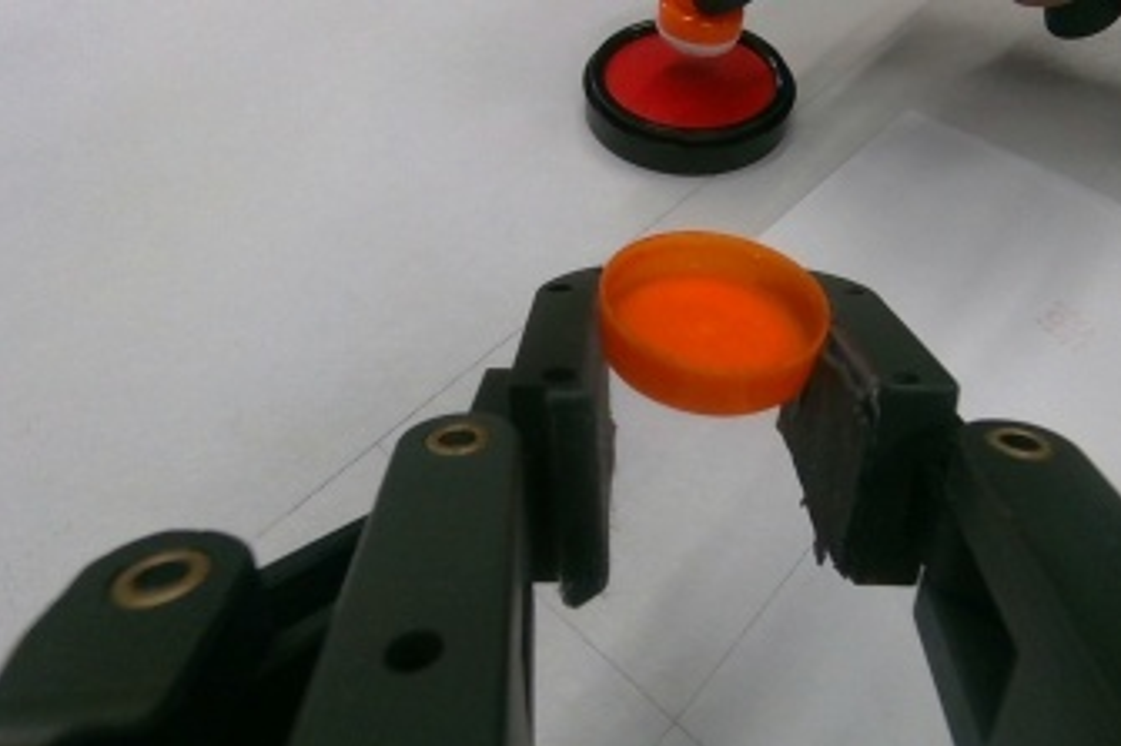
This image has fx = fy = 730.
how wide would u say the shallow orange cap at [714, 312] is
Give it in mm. 32 mm
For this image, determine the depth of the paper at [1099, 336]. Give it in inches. 7.8 in
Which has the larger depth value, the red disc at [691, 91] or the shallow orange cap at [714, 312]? the red disc
